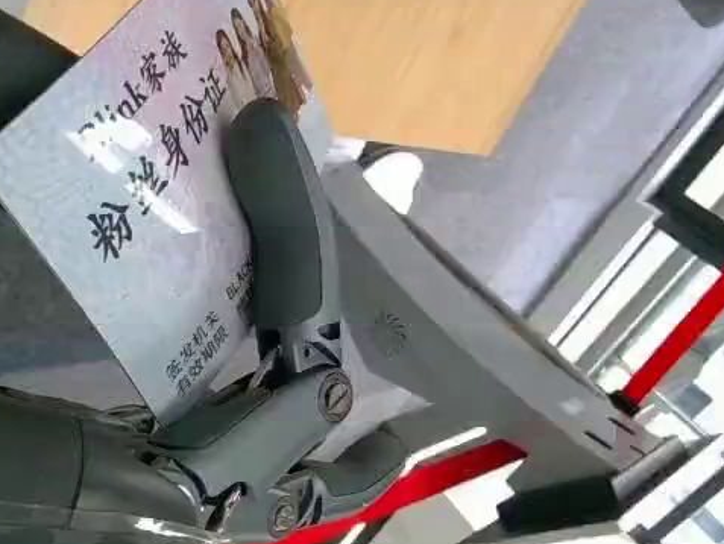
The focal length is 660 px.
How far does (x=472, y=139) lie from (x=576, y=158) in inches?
87.24

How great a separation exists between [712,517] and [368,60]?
11.712 ft

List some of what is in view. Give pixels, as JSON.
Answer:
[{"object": "white printed card", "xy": [149, 215]}]

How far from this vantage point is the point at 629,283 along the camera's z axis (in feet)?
11.720

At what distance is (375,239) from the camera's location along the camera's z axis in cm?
142.6

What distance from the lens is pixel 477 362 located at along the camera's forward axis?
121.7cm

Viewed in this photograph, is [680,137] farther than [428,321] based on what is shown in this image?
Yes

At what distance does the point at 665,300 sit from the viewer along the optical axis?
358.6 cm

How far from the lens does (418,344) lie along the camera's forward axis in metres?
1.303

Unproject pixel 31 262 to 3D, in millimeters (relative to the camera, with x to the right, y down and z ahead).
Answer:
(-691, -21, 1300)

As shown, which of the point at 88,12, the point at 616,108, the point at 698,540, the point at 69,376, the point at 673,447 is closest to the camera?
the point at 88,12

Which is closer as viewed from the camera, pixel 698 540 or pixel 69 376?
pixel 69 376

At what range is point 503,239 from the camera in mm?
2725

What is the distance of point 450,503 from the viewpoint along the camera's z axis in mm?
3020

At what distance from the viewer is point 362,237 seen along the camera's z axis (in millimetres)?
1404

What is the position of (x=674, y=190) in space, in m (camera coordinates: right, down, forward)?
(1.475, -0.387, 3.306)

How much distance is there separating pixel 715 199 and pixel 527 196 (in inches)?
48.40

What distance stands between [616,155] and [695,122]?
42.7 centimetres
